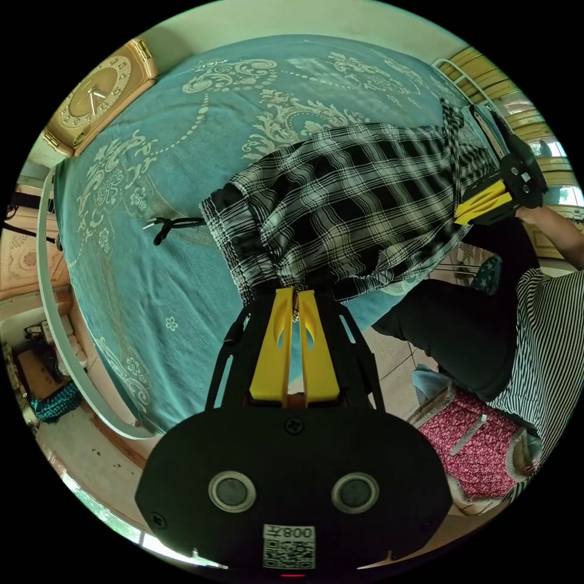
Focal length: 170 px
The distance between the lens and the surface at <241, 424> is 5 centimetres.
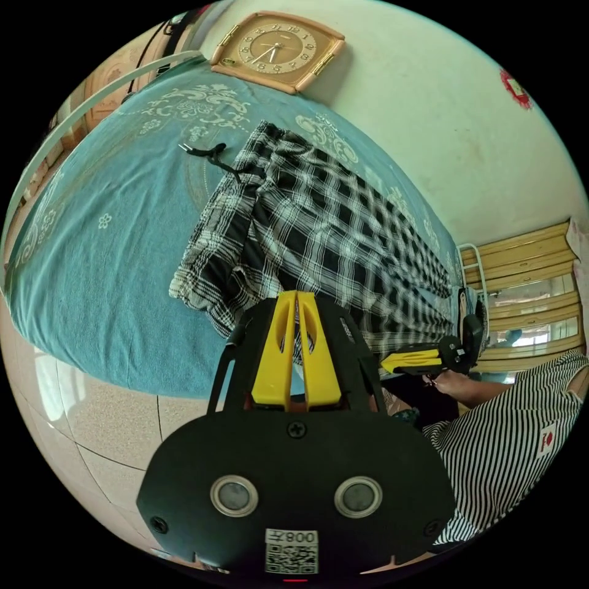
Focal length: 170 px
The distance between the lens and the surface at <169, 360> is 15 centimetres.
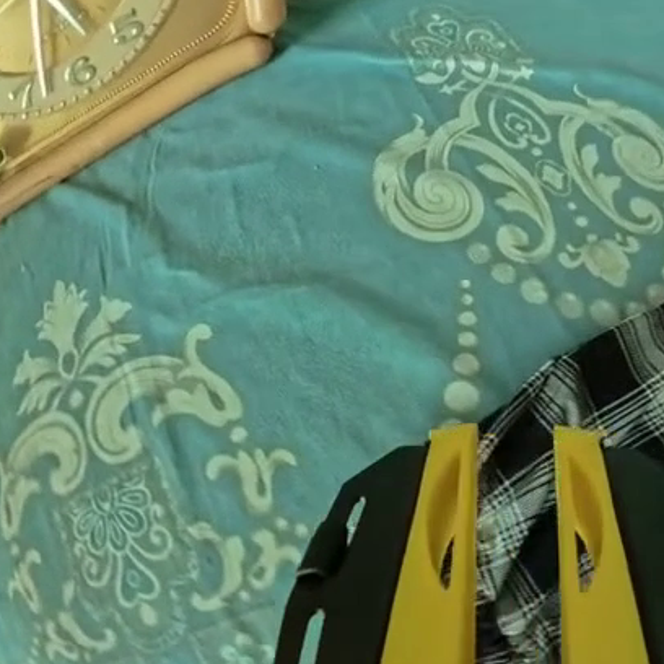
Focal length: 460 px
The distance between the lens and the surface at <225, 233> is 32 centimetres.
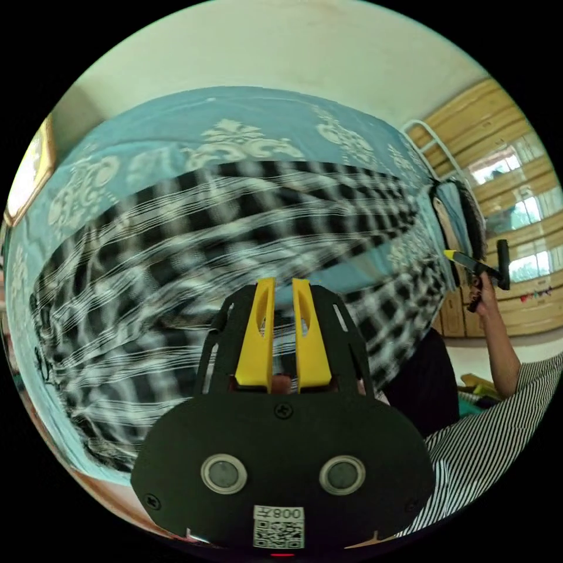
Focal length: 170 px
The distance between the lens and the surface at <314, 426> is 4 centimetres.
